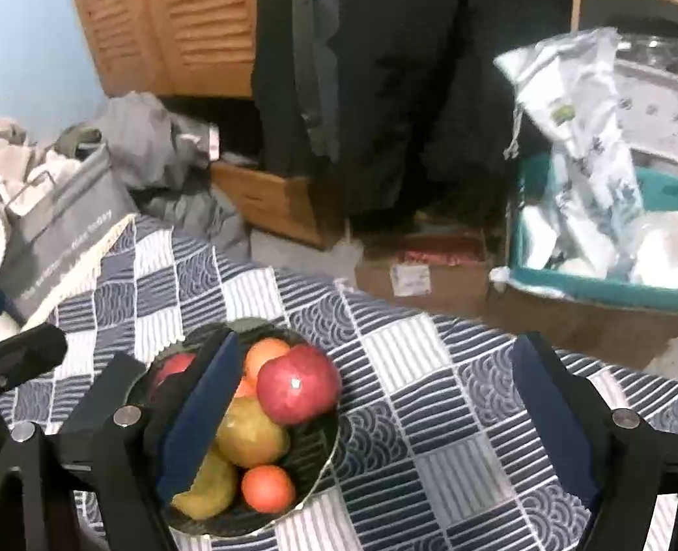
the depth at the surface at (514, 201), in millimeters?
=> 590 millimeters
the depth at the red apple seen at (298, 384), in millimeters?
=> 312 millimeters
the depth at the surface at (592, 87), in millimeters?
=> 453 millimeters
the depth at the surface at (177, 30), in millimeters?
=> 729 millimeters
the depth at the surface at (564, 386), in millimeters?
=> 81 millimeters
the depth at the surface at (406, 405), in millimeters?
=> 371 millimeters
